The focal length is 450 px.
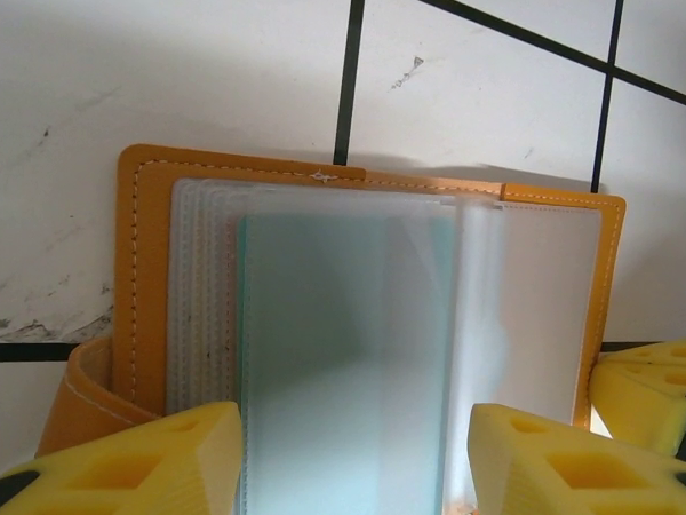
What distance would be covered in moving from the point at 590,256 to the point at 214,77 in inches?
5.12

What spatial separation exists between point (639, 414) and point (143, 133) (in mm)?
163

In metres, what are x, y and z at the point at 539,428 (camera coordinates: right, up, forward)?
(0.034, -0.030, 0.078)

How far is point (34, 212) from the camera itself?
92 millimetres

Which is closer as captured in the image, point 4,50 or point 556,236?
point 4,50

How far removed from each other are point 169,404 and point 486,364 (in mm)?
89

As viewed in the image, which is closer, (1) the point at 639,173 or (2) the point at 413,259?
(2) the point at 413,259

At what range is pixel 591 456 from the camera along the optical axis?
2.76 inches

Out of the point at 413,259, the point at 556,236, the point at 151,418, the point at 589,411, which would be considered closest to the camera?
the point at 151,418

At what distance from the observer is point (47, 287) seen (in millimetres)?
94

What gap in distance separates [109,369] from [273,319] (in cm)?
3.7

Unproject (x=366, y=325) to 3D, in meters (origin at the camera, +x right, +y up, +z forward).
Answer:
(0.006, -0.017, 0.115)

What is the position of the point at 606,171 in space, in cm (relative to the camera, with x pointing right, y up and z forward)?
(9.6, 3.1, 16.2)

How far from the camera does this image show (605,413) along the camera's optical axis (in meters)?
0.156

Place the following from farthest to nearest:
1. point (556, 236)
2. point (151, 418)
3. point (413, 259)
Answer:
point (556, 236) > point (413, 259) > point (151, 418)

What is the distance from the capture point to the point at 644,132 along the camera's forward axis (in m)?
0.169

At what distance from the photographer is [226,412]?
0.086m

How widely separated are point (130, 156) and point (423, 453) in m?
0.107

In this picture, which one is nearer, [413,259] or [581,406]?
[413,259]

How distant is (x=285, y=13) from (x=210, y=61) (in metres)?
0.022

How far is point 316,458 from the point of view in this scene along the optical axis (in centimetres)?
11.3

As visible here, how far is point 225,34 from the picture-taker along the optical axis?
0.342 ft

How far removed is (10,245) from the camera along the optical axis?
91mm
